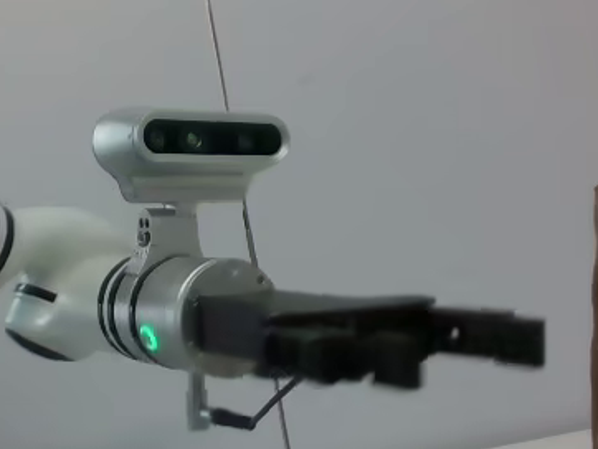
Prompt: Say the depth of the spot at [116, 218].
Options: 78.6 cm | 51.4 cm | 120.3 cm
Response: 78.6 cm

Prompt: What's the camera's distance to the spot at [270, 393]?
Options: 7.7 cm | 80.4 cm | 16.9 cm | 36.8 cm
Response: 80.4 cm

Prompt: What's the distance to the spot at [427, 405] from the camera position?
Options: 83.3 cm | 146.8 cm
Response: 83.3 cm

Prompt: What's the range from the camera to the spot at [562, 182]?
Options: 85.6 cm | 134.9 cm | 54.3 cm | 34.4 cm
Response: 85.6 cm

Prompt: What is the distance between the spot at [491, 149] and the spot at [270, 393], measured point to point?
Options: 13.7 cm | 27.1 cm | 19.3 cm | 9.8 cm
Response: 27.1 cm

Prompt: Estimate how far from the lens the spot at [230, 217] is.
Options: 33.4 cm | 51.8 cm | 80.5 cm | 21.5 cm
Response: 80.5 cm

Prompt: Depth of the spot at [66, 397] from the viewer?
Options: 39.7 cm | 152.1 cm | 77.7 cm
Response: 77.7 cm

